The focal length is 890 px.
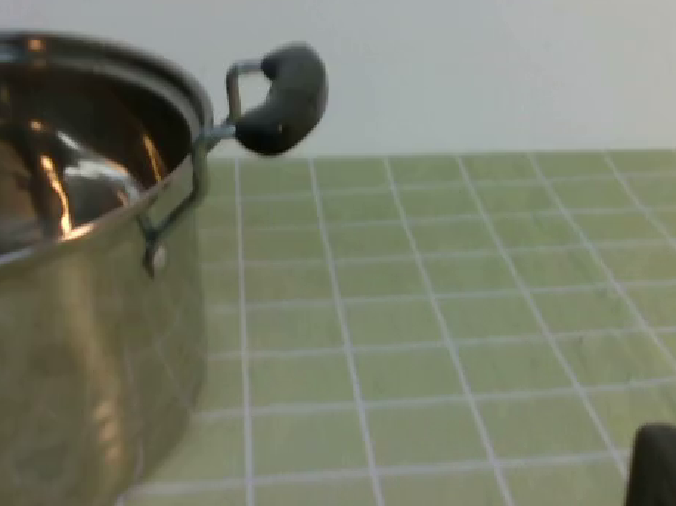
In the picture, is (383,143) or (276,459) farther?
(383,143)

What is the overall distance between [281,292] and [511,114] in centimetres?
21.4

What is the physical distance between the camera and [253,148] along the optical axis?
265 millimetres

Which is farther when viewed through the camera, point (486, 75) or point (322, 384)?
point (486, 75)

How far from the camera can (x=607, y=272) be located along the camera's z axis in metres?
0.47

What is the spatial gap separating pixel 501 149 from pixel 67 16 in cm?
27.5

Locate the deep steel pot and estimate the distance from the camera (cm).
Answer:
(18, 289), 25.5 cm

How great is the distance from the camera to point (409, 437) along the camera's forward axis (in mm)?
363

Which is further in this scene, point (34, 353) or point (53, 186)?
point (53, 186)

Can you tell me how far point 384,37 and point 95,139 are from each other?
19.3 cm

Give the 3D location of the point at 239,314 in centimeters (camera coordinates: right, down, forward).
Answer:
(-4.7, 2.9, 42.4)

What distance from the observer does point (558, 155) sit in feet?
1.89

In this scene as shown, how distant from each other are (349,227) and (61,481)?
9.12 inches

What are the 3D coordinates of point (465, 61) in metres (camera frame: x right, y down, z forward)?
(0.077, -0.116, 0.542)

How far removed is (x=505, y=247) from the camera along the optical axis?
0.48 metres

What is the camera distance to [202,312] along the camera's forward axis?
367 millimetres

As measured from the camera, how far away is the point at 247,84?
1.770 feet

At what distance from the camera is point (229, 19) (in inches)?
20.33
